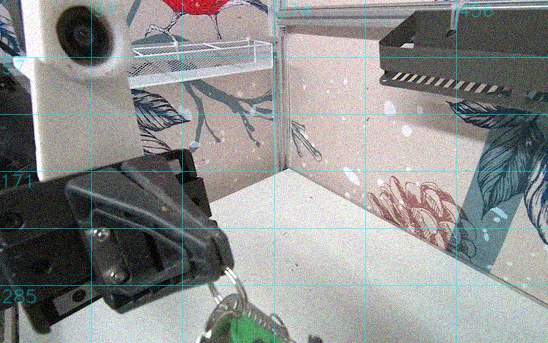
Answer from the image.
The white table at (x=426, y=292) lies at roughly forty-eight centimetres from the camera.
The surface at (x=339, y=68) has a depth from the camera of seventy centimetres.
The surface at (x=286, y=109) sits eighty-nine centimetres from the camera.
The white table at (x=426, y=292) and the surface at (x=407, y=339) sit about eleven centimetres from each other.
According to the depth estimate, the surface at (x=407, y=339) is forty-one centimetres from the camera.
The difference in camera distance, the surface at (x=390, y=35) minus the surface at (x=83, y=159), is thirty centimetres.
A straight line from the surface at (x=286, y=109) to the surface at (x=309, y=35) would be twenty-one centimetres long.
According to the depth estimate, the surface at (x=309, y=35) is seventy-four centimetres from the camera.
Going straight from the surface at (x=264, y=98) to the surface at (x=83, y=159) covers seventy-four centimetres.
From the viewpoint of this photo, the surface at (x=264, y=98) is eighty-six centimetres away.
